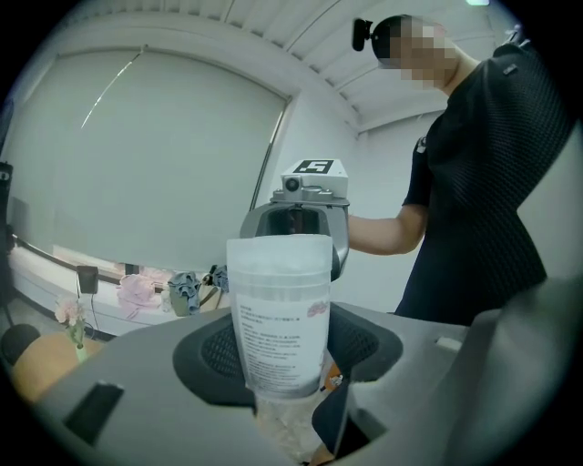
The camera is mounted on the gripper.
pixel <393, 207> depth (from camera) = 125 cm
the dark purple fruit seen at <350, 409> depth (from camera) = not in this picture
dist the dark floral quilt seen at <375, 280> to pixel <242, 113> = not in frame
